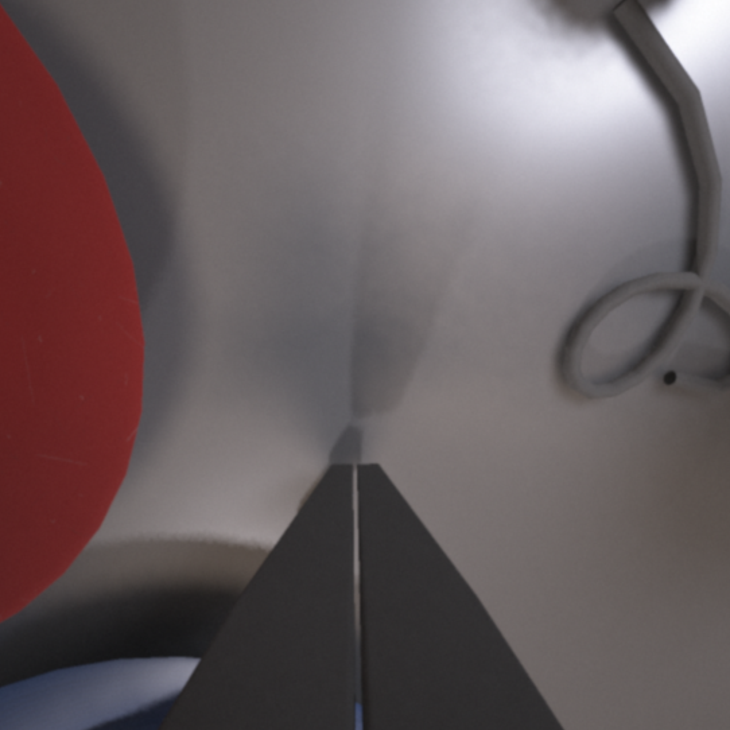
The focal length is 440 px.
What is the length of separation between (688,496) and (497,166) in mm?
122

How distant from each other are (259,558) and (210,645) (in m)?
0.07

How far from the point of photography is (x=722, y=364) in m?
0.13

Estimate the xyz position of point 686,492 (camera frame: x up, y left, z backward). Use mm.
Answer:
(-41, -103, -143)

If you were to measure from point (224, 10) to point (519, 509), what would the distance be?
0.15 meters

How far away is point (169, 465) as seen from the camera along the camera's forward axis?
0.398 ft

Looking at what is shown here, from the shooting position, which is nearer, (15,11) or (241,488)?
(15,11)

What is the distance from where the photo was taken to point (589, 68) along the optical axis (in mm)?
102

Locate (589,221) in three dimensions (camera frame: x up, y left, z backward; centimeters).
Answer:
(3.7, -5.7, -11.3)

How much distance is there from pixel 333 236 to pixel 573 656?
0.17 metres

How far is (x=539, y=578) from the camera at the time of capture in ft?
0.48

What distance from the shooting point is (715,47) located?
4.10 inches

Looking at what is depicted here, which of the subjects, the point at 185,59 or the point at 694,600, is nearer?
the point at 185,59

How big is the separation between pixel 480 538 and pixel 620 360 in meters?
0.07

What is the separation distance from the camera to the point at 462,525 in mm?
138

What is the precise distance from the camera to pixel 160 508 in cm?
12.5

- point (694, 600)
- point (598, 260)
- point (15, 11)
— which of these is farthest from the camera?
point (694, 600)

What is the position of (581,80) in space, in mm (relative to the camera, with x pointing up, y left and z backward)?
(67, -50, -103)

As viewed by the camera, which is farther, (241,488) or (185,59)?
(241,488)

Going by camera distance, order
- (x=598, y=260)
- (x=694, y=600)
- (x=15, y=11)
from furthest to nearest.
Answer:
1. (x=694, y=600)
2. (x=598, y=260)
3. (x=15, y=11)

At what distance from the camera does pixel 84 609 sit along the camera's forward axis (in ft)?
0.43

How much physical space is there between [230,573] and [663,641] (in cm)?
15.7

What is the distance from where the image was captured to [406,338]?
11.8 cm
